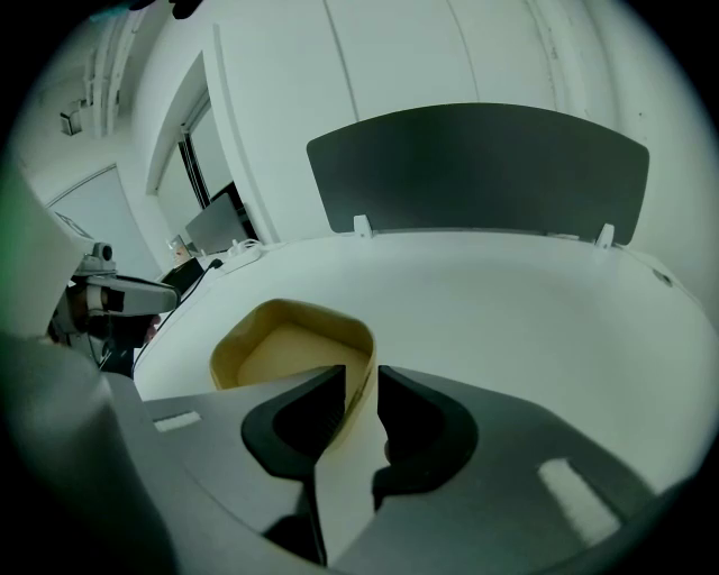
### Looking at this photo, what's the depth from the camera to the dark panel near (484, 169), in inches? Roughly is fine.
9

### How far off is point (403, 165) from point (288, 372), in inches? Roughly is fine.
15

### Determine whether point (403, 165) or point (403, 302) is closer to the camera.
point (403, 302)

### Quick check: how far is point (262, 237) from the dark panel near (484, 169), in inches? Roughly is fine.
32

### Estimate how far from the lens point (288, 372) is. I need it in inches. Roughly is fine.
6

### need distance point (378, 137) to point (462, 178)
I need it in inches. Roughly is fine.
7

